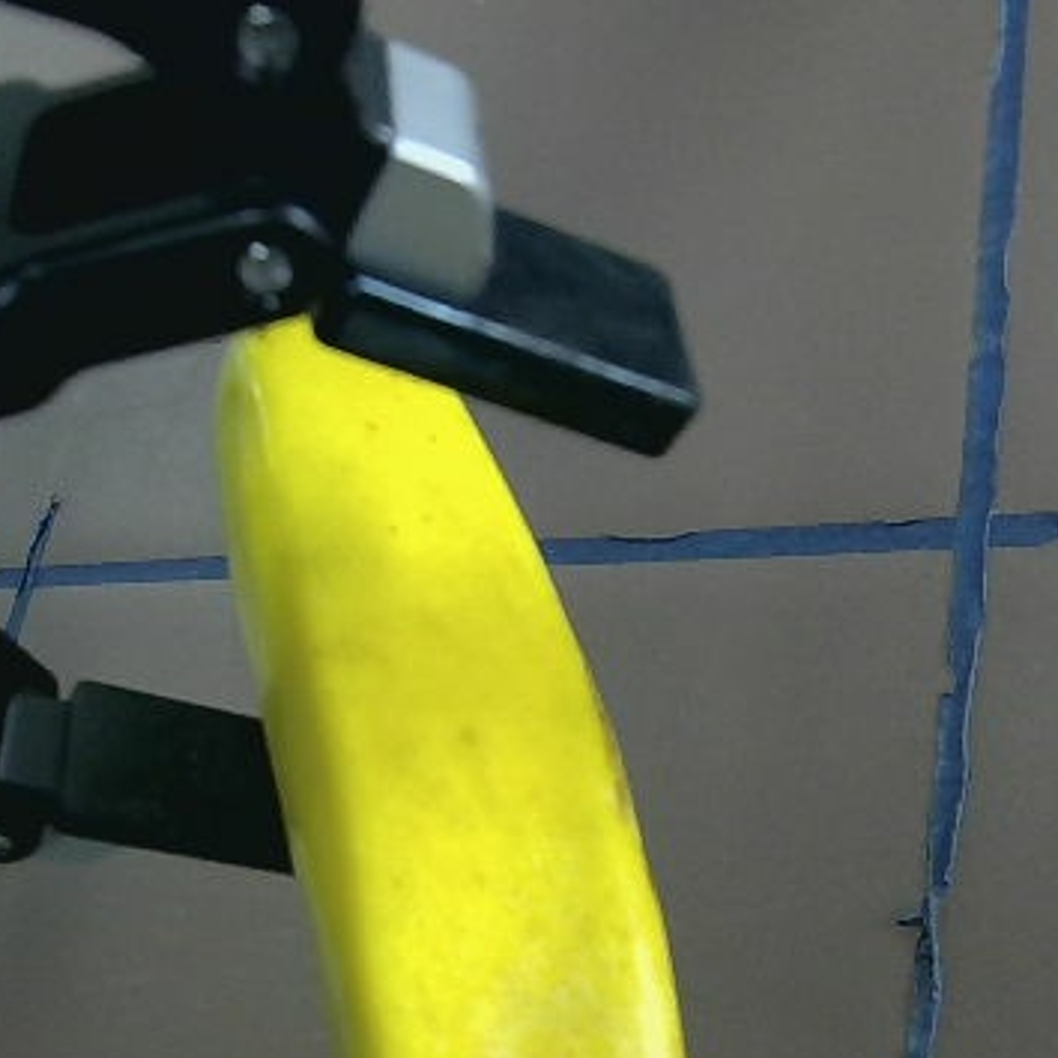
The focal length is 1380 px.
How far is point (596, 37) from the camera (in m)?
0.543
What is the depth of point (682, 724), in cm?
41.6
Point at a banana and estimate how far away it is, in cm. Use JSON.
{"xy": [458, 805], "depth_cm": 13.4}
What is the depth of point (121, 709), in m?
0.197
